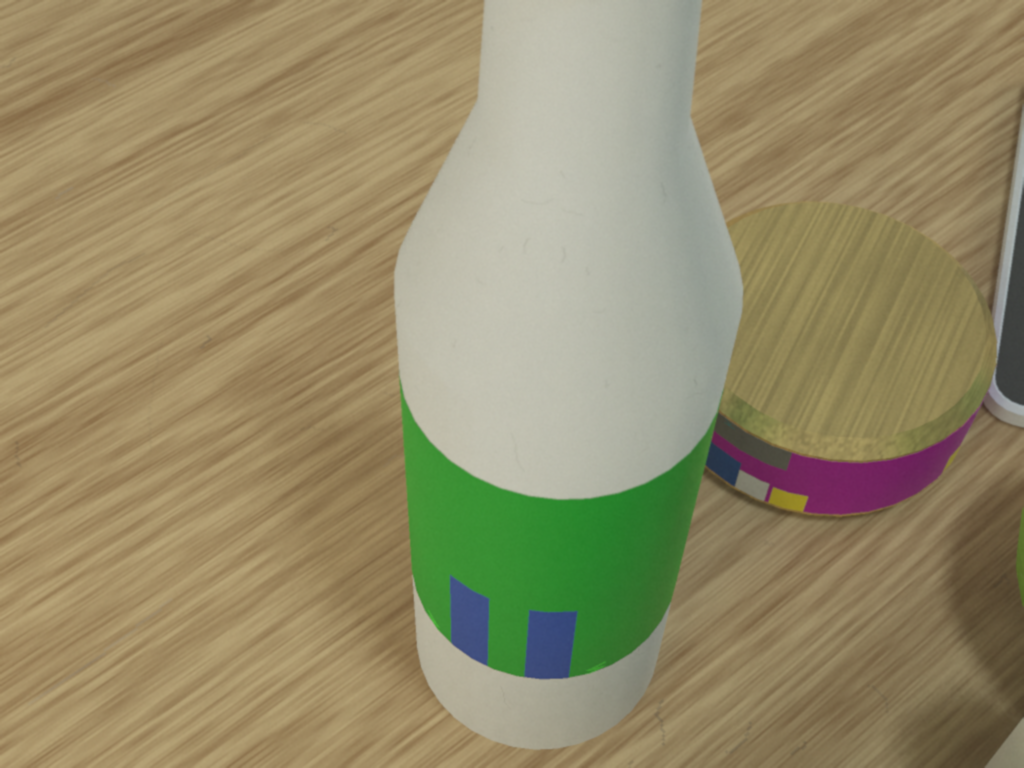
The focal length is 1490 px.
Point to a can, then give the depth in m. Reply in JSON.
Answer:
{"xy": [847, 360], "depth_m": 0.375}

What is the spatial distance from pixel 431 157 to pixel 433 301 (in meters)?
0.229

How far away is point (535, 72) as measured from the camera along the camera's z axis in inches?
7.85

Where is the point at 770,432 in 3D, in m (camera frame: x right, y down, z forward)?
(0.064, 0.012, 0.365)

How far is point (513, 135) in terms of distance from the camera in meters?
0.211

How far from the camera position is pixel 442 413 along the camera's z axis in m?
0.251

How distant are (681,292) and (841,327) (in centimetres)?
16.1

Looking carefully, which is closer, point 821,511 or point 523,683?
point 523,683

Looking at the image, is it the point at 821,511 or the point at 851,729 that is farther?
the point at 821,511

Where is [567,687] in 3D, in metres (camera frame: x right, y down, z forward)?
(0.012, 0.066, 0.323)

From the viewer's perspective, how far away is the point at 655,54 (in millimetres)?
197

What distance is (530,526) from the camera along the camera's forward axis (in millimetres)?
266

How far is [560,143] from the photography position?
0.207 m

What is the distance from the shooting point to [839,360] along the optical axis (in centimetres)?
37.5

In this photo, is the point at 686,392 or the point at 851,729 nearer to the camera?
the point at 686,392

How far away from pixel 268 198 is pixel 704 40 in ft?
0.512

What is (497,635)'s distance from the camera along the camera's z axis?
30.5cm

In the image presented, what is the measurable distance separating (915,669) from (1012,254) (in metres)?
0.136
